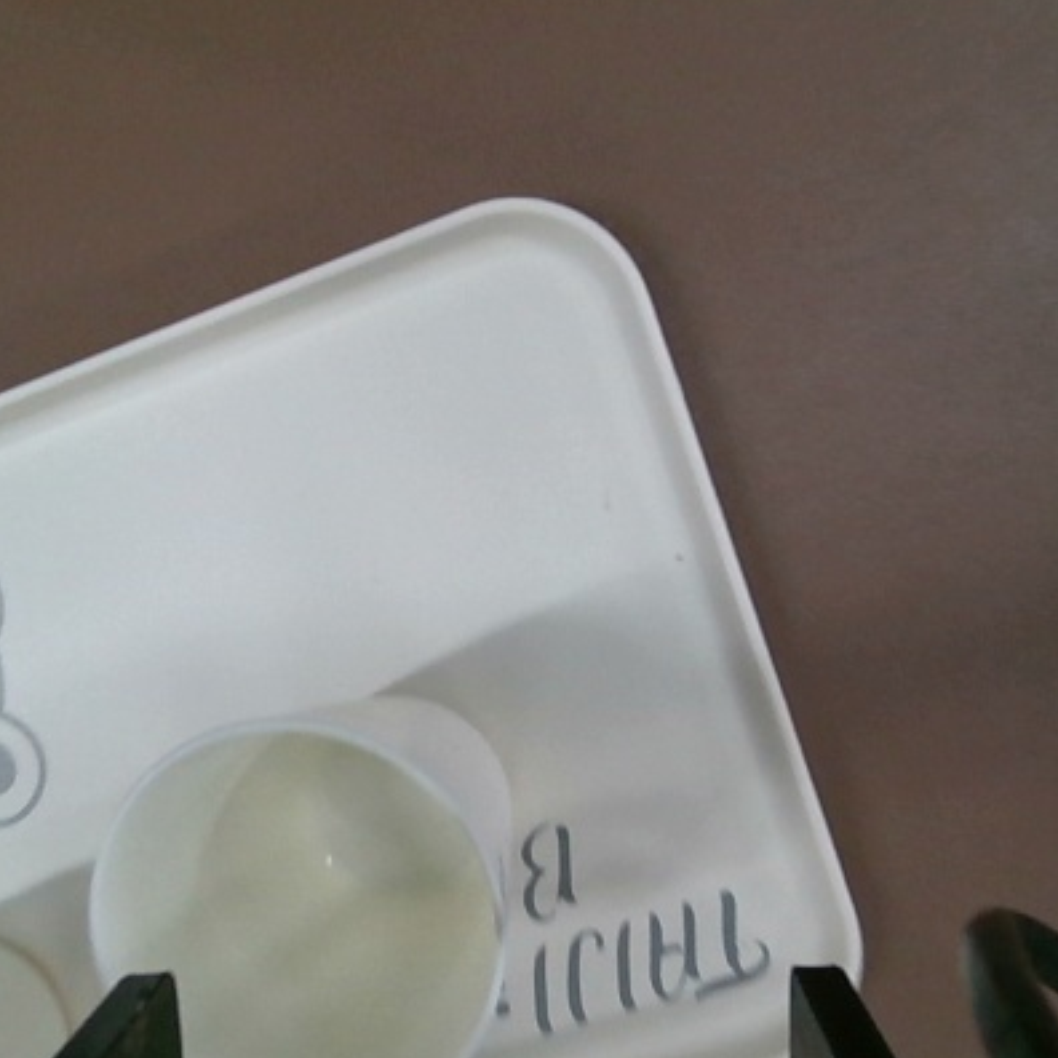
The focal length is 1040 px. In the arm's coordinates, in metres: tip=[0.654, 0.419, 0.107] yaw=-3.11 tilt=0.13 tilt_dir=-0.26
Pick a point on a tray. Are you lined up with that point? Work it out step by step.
Tray: pixel (412, 468)
Going straight down, the gripper lands at: (553, 811)
Error right in the picture ≈ -0.034 m
Error up in the picture ≈ 0.087 m
Picture right, in the arm's axes = (cos(yaw), sin(yaw)) = (cos(-3.11), sin(-3.11)) = (-1.000, -0.032)
Picture up, in the arm's axes = (-sin(yaw), cos(yaw)) = (0.032, -1.000)
Move = error right × picture right + error up × picture up = -0.034 × (-1.000, -0.032) + 0.087 × (0.032, -1.000) = (0.037, -0.086) m
Goal = tip + move = (0.654, 0.419) + (0.037, -0.086) = (0.691, 0.333) m
Length of the move = √(0.037² + (-0.086)²) = 0.094 m
Lined up (within 0.02 m)? 0.094 ≥ 0.02, so no
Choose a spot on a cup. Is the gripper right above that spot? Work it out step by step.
Cup: pixel (305, 864)
Going straight down, the gripper lands at: (553, 811)
Error right in the picture ≈ -0.060 m
Error up in the picture ≈ -0.011 m
Picture right, in the arm's axes = (cos(yaw), sin(yaw)) = (cos(-3.11), sin(-3.11)) = (-1.000, -0.032)
Picture up, in the arm's axes = (-sin(yaw), cos(yaw)) = (0.032, -1.000)
Move = error right × picture right + error up × picture up = -0.060 × (-1.000, -0.032) + (-0.011) × (0.032, -1.000) = (0.060, 0.013) m
Goal = tip + move = (0.654, 0.419) + (0.060, 0.013) = (0.714, 0.432) m
Length of the move = √(0.060² + 0.013²) = 0.061 m
Lined up (within 0.02 m)? 0.061 ≥ 0.02, so no
